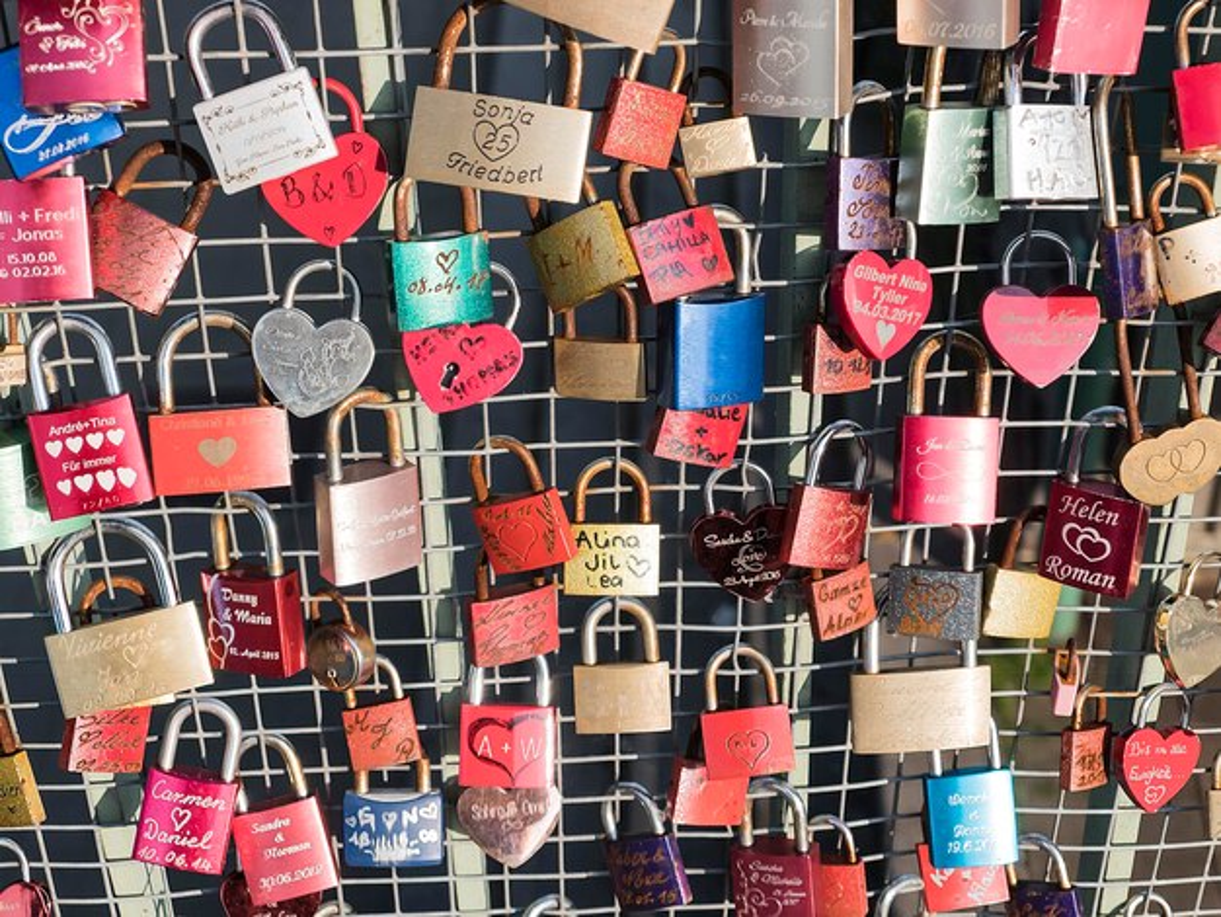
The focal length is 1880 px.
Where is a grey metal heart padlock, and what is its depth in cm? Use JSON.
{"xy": [313, 350], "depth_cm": 64.2}
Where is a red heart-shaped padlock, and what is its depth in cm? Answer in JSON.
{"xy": [334, 184], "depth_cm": 63.0}
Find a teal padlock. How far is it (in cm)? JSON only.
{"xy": [439, 270], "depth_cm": 63.3}
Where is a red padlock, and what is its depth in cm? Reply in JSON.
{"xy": [84, 434], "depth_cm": 63.2}
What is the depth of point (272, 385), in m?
0.644
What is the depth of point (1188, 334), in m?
0.682
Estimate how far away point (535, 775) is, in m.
0.695
